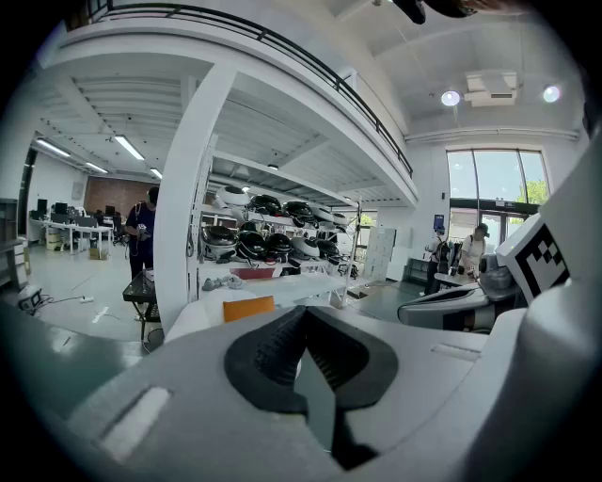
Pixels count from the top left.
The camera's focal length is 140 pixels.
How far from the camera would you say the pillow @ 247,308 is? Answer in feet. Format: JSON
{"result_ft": 3.1}
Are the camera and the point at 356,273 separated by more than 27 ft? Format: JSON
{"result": false}
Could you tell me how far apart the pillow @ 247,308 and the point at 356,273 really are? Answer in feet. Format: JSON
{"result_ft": 13.9}
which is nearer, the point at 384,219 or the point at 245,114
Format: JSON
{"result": "point at 245,114"}
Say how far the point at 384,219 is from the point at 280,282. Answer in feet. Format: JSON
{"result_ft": 14.2}
